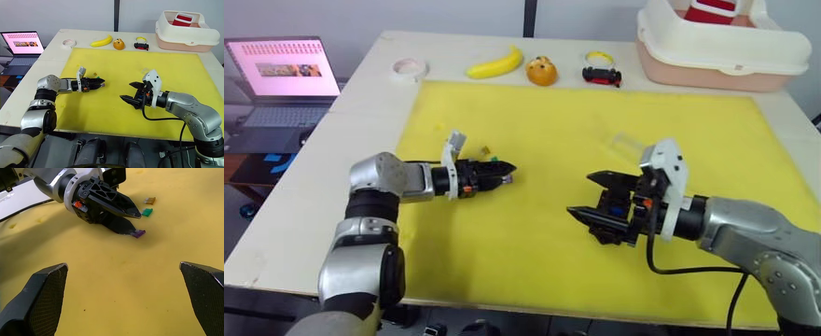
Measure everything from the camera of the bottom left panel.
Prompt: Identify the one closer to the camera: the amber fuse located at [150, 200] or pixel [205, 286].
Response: pixel [205, 286]

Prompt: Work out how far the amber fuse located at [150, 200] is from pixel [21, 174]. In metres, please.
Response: 0.221

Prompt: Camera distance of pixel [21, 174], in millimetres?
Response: 255

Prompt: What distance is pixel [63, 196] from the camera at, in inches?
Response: 10.6

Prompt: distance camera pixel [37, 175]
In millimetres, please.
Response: 262

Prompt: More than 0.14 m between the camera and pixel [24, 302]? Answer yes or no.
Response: No

